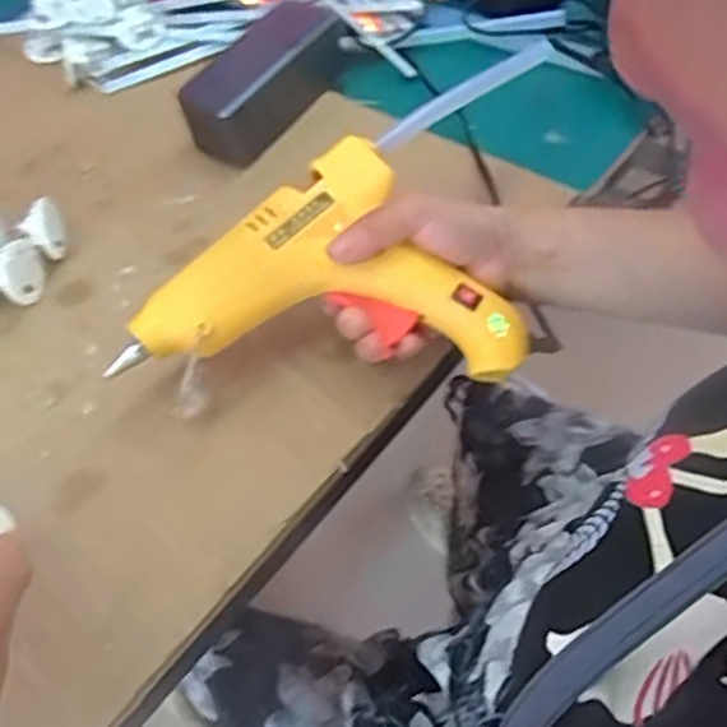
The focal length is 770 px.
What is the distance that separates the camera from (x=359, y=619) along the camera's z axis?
1105mm

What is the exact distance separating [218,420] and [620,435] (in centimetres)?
36.2

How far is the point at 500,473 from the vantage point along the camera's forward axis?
2.256ft

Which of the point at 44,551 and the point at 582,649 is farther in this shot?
the point at 44,551

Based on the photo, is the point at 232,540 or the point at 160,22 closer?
the point at 232,540

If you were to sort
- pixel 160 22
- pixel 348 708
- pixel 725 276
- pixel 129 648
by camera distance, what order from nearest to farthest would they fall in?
pixel 129 648
pixel 725 276
pixel 348 708
pixel 160 22

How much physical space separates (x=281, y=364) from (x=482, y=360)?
0.394 feet

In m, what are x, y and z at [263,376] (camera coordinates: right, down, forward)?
(-0.058, 0.008, 0.445)

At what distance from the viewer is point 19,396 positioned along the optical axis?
44.6 centimetres

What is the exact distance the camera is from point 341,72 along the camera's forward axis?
0.640 metres

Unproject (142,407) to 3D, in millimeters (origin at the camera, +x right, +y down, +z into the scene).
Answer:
(-125, 25, 435)

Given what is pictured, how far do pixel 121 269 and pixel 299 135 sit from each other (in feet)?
0.570

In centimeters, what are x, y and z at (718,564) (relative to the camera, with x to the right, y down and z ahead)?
(8.5, 4.8, 18.5)

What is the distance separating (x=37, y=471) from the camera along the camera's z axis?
41.2cm

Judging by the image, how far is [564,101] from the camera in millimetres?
572

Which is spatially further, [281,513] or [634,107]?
[634,107]

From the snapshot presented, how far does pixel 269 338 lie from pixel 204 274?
0.063 meters

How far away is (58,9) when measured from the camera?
2.080ft

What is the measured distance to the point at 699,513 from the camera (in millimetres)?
246

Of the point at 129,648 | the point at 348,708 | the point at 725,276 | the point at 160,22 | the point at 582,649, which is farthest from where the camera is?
the point at 160,22

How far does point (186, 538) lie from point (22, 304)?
0.662ft

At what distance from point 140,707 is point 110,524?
92 mm

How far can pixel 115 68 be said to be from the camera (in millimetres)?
634
